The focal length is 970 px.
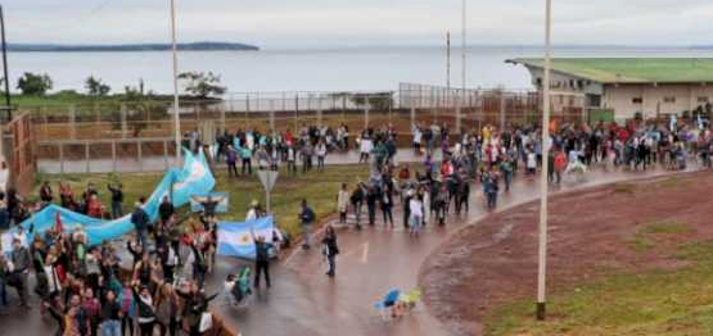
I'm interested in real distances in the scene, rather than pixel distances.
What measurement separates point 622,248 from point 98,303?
586 inches

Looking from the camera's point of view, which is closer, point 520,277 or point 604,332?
point 604,332

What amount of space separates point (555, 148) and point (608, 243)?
1671 centimetres

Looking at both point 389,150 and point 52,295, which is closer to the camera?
point 52,295

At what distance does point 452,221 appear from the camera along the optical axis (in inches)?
1184

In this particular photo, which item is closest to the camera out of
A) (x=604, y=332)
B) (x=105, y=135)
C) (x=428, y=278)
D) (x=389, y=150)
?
(x=604, y=332)

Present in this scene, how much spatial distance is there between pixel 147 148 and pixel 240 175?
971 cm

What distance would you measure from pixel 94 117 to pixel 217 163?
1467 cm

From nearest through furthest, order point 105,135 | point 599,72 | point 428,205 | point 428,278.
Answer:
point 428,278 → point 428,205 → point 105,135 → point 599,72

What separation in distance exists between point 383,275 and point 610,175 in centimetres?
2082

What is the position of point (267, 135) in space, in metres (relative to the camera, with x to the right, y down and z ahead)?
(-4.04, -1.49, 44.24)

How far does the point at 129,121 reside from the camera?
50.6m

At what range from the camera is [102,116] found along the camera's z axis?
54.1 meters

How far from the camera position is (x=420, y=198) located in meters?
28.3

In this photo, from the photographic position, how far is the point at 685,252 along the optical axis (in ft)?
82.7

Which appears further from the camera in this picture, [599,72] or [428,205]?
[599,72]

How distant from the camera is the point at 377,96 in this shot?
56.4 meters

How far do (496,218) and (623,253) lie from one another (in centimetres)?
587

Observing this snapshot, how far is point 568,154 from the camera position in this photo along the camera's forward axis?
1642 inches

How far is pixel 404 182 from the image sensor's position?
3403 centimetres

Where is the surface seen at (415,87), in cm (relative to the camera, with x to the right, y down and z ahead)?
(341, -464, 5653)

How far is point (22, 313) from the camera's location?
63.8 ft

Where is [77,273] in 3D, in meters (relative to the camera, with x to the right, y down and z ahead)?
(-5.52, 2.10, 19.04)
